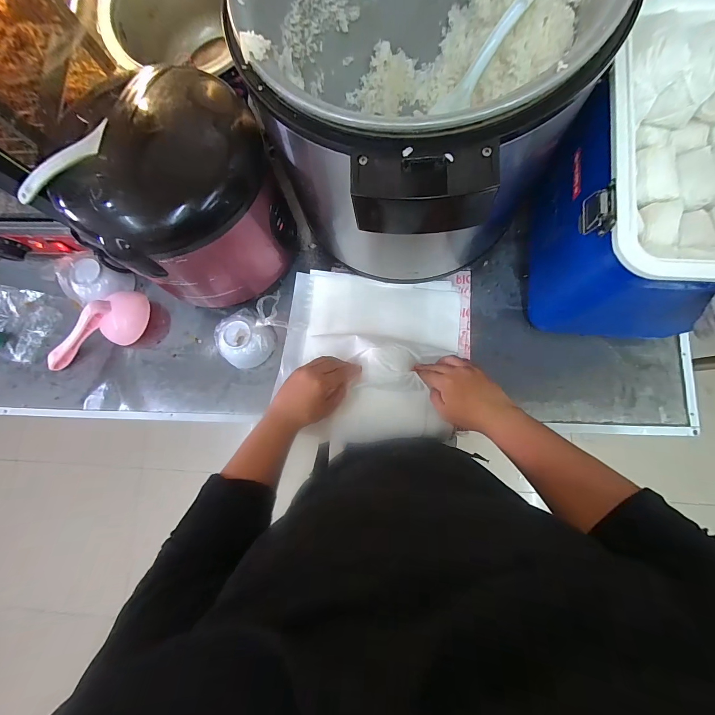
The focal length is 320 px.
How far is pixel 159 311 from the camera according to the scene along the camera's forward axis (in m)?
0.59

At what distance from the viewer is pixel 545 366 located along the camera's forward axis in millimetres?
529

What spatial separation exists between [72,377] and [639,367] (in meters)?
0.96

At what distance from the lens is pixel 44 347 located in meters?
0.58

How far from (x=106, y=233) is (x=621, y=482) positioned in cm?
63.5

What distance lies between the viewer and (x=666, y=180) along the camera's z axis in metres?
0.37

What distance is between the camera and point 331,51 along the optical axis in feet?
1.53

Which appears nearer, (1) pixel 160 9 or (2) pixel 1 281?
(1) pixel 160 9

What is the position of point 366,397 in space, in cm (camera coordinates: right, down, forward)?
(1.5, 6.4, 51.5)

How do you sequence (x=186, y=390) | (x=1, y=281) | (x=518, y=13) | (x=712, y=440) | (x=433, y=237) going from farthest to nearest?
1. (x=712, y=440)
2. (x=1, y=281)
3. (x=186, y=390)
4. (x=433, y=237)
5. (x=518, y=13)

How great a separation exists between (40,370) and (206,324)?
314 mm

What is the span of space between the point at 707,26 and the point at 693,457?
6.098 feet

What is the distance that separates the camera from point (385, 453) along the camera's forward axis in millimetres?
388

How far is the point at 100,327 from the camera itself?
1.781 ft

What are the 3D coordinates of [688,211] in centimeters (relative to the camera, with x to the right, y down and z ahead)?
(39.9, -17.6, 38.7)

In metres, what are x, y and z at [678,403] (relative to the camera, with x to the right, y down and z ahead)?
(0.490, 0.070, 0.489)

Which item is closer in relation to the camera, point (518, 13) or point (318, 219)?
point (518, 13)

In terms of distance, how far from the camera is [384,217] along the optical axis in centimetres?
29.5

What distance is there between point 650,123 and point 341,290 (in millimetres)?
452

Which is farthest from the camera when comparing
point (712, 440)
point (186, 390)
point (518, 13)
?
point (712, 440)

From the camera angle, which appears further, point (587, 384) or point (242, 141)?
point (587, 384)

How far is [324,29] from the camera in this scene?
0.44 metres

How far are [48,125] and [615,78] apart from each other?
68.8 cm
